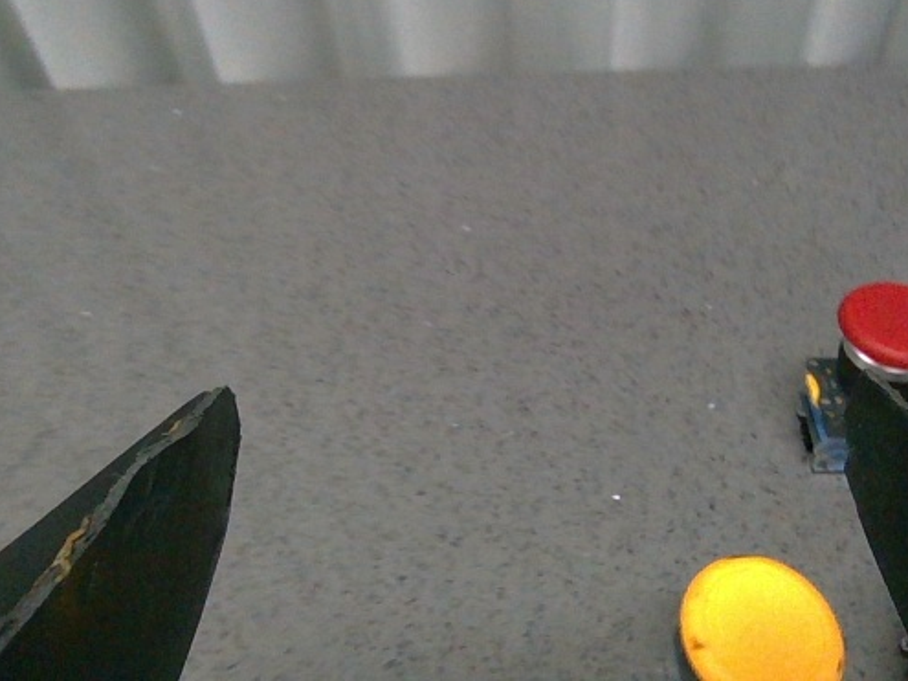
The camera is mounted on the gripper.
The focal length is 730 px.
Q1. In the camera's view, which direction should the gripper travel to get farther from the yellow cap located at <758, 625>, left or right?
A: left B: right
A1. A: left

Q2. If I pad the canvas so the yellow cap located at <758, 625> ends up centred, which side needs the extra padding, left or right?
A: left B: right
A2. B: right

